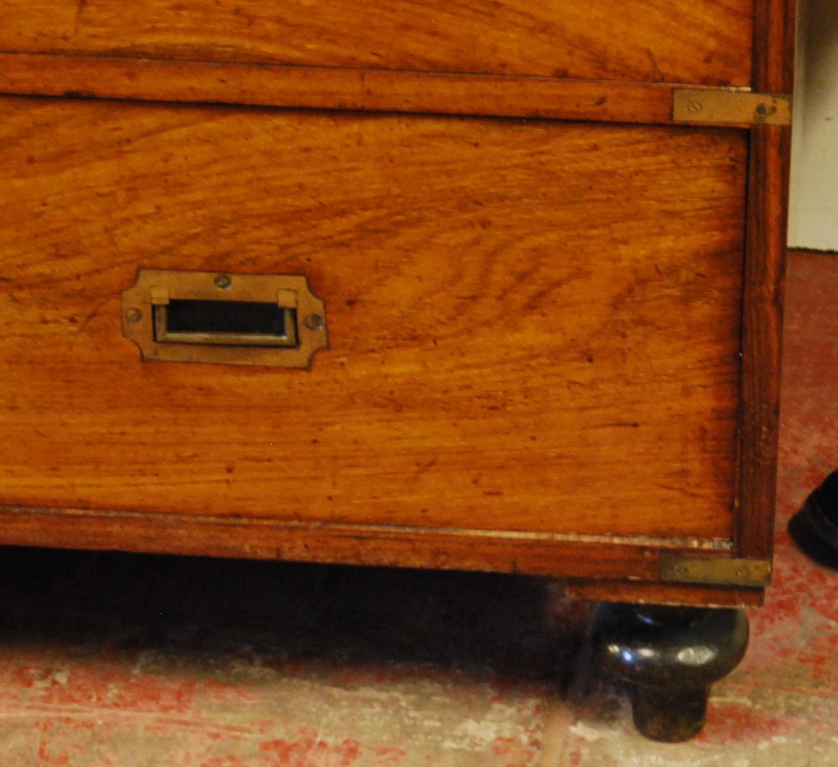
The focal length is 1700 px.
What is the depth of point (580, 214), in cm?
89.3
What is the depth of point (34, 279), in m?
0.933
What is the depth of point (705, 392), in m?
0.913
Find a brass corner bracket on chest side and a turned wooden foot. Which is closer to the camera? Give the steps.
Brass corner bracket on chest side: at (731, 107), depth ≈ 86.4 cm
Turned wooden foot: at (670, 660), depth ≈ 96.6 cm
Depths: 86.4 < 96.6
Closer to the camera: brass corner bracket on chest side
